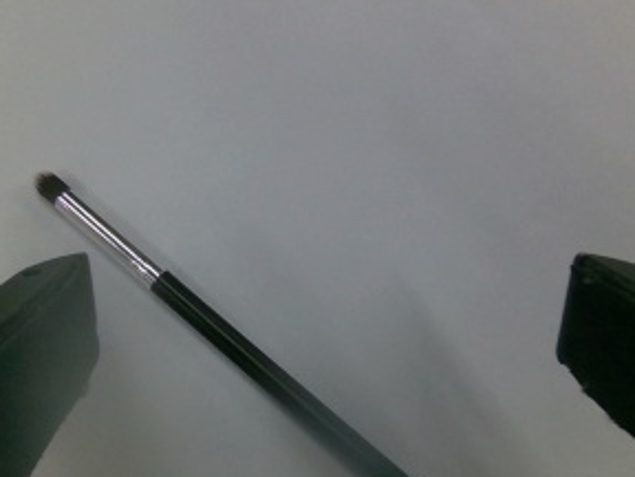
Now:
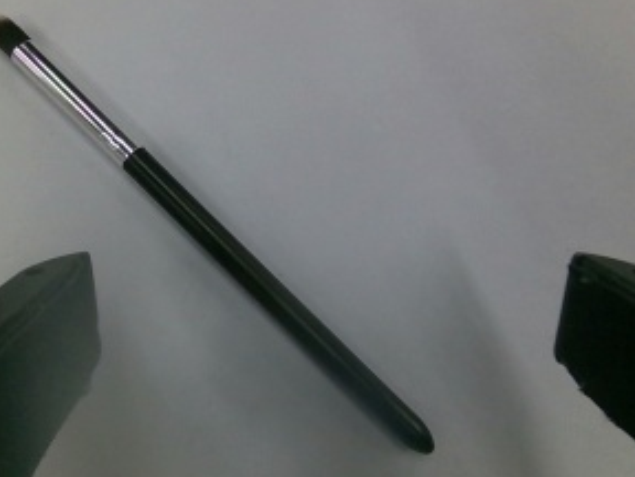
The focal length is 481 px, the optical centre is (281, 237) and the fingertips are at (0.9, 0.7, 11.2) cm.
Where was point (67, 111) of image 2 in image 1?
[101, 245]
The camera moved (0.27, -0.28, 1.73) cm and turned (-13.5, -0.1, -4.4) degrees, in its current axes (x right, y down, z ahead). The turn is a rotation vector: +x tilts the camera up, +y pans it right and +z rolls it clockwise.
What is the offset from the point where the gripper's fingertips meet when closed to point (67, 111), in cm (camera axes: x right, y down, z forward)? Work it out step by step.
Same point in image 1: (101, 245)
Lens distortion: small
Without the rotation = (101, 245) rotated by (13.5, 0.1, 4.4) degrees = (101, 116)
Disparity in x = 101 - 67 = 34 px
Pixels from centre = 101 - 281 = -180 px
Depth = (focal length * move right - pixels from centre * move ahead) / disparity = (481 * 0.27 - (-180) * 1.73) / 34 = (129.87 - (-311.4)) / 34 = 441.27 / 34 = 13.0 cm
Right of the camera = (x - centre x) * depth / focal length = (67 - 281) * 13.0 / 481 = -5.8 cm
Down from the camera = (y - centre y) * depth / focal length = (111 - 237) * 13.0 / 481 = -3.4 cm
Offset = (right, down, depth) - fingertips = (-5.8, -3.4, 13.0) - (0.9, 0.7, 11.2) = (-6.7, -4.1, 1.8) cm
Is that point where the fingertips would close? no
